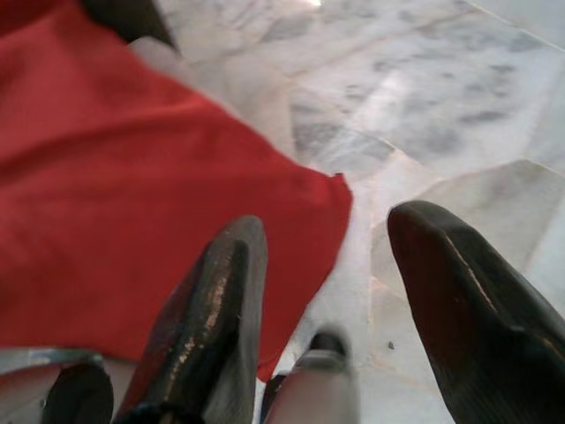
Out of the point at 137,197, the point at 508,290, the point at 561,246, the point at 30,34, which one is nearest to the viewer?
the point at 508,290

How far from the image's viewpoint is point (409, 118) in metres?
0.69

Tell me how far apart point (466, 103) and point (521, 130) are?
108mm

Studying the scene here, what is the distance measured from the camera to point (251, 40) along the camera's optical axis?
784 millimetres

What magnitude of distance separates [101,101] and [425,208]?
0.32m

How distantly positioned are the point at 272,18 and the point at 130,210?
616mm

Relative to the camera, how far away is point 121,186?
0.34 meters

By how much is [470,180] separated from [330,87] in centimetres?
32.5

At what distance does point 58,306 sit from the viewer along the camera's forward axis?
35.1 cm

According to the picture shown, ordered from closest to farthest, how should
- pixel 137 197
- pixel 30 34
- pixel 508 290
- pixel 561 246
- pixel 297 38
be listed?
pixel 508 290
pixel 30 34
pixel 137 197
pixel 561 246
pixel 297 38

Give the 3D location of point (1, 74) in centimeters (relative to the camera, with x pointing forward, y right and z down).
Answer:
(27.8, -21.9, -10.5)

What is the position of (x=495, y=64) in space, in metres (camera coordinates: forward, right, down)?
(0.677, 0.410, -0.277)

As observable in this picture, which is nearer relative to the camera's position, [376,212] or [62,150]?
[62,150]

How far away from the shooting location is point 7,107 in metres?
0.28

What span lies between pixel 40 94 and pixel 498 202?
691mm

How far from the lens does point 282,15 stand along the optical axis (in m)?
0.78

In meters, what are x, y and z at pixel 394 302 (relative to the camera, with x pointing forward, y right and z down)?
(0.634, 0.200, 0.167)

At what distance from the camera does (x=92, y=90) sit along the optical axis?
317mm

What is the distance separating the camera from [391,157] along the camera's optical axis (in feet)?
2.23

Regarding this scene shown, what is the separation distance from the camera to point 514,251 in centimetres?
62.6

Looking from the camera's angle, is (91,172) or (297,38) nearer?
(91,172)

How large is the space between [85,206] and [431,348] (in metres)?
0.33

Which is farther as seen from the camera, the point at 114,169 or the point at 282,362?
the point at 282,362
